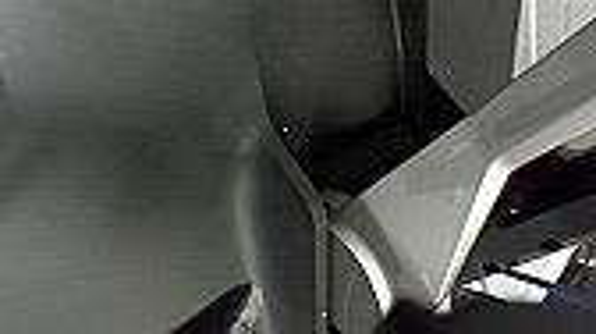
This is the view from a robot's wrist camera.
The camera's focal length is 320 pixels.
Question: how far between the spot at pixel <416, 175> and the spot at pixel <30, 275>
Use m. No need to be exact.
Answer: 0.20 m

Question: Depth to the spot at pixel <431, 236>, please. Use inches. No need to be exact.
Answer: 7 in

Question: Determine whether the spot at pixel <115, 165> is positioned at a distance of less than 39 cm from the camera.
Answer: yes

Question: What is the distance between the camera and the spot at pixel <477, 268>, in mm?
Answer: 177 mm

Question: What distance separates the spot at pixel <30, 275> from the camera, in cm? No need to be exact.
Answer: 15 cm

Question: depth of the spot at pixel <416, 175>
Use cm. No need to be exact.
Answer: 17 cm

